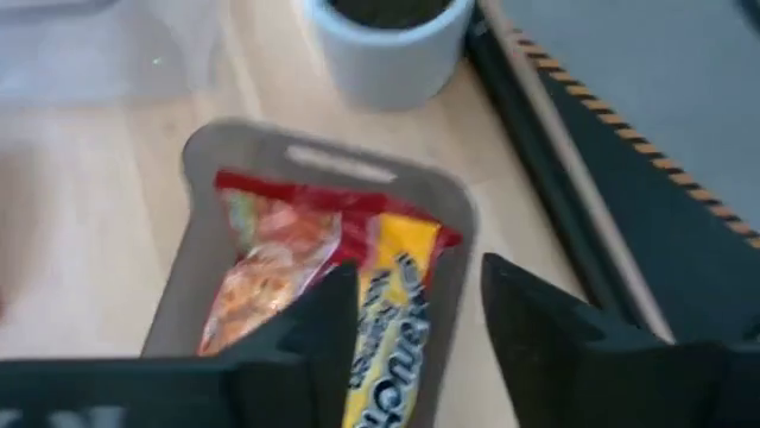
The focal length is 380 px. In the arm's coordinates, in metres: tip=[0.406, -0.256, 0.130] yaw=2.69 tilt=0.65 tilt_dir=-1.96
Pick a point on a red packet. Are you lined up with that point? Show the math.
Red packet: pixel (308, 257)
Spot straight below the gripper: (411, 296)
Offset right in the picture ≈ -0.045 m
Offset up in the picture ≈ 0.018 m
Picture right, in the arm's axes = (cos(yaw), sin(yaw)) = (cos(2.69), sin(2.69)) = (-0.900, 0.436)
Picture up, in the arm's axes = (-sin(yaw), cos(yaw)) = (-0.436, -0.900)
Move = offset right · picture right + offset up · picture up = -0.045 · (-0.900, 0.436) + 0.018 · (-0.436, -0.900) = (0.033, -0.036) m
New position = tip + move = (0.406, -0.256) + (0.033, -0.036) = (0.439, -0.292) m
Distance to move = √(0.033² + (-0.036)²) = 0.049 m
Lined up (within 0.02 m)? 0.049 ≥ 0.02, so no
